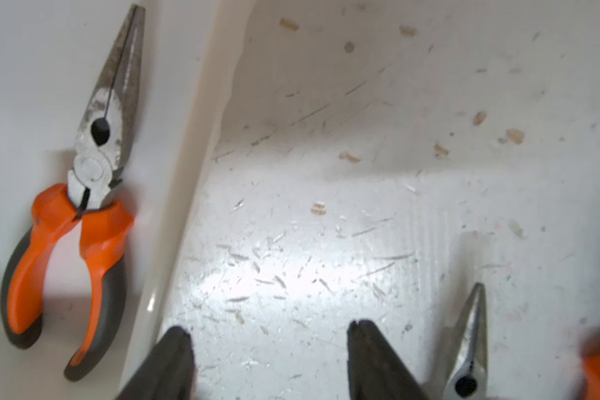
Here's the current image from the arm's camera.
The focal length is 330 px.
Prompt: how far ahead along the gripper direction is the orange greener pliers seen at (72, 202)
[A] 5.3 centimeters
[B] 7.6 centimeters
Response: [A]

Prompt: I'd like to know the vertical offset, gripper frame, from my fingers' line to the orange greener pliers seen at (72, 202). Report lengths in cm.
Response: up 1.1 centimeters

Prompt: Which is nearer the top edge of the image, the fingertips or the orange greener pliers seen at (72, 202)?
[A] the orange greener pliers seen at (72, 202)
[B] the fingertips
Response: [A]

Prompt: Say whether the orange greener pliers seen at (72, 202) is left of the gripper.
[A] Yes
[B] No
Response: [A]

